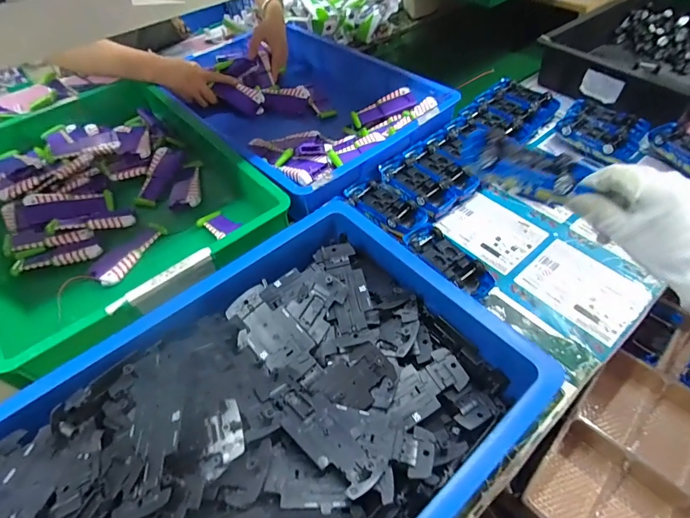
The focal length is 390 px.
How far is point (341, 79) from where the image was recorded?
0.88m

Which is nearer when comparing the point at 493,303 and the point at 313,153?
the point at 493,303

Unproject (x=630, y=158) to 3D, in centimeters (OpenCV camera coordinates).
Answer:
(49.4, -17.3, 65.3)

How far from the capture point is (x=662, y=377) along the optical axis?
0.60 m

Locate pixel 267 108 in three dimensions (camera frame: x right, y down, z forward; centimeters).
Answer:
(-16.0, -31.6, 82.8)

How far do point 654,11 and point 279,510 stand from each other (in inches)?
50.18

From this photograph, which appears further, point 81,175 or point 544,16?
point 544,16

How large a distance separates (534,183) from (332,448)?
0.30m

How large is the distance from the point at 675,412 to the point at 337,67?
90.7 cm

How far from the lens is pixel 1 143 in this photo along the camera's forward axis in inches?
30.00

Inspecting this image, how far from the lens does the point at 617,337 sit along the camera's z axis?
457mm

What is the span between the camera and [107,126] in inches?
32.67

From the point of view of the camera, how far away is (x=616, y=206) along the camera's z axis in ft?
1.11

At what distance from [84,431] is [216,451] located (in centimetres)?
12.7

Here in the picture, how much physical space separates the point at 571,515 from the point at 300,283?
0.49 meters

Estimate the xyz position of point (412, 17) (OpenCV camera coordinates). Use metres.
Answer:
(0.200, -0.706, 1.136)

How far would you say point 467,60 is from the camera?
3.592ft

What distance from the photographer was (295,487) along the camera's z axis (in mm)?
301

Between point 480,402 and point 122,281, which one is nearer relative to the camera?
point 480,402

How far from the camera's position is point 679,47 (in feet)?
2.81

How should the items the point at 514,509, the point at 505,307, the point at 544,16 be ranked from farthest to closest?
the point at 544,16, the point at 514,509, the point at 505,307

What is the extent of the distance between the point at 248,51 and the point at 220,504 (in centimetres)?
87.4

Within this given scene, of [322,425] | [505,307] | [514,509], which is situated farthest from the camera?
[514,509]
